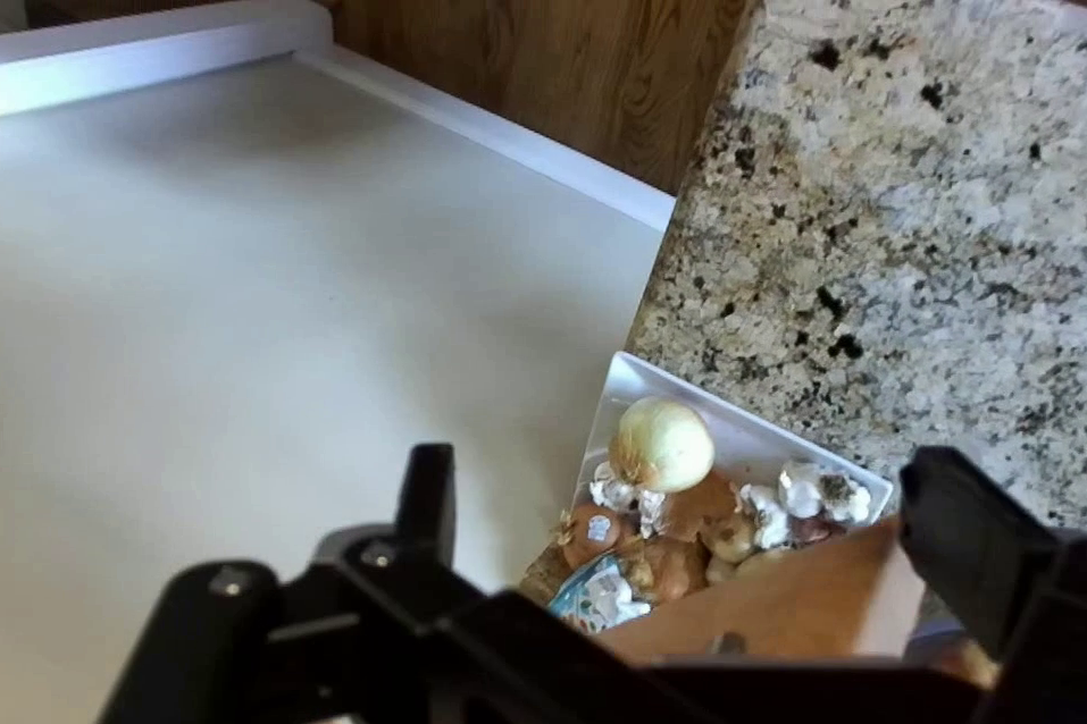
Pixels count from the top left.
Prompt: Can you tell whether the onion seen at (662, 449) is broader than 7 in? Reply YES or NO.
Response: NO

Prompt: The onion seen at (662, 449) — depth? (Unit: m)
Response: Its depth is about 0.749 m.

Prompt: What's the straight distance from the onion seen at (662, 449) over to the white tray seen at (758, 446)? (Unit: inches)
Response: It comes to 3.6 in.

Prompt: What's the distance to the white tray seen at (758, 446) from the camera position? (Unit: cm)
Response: The depth is 76.3 cm.

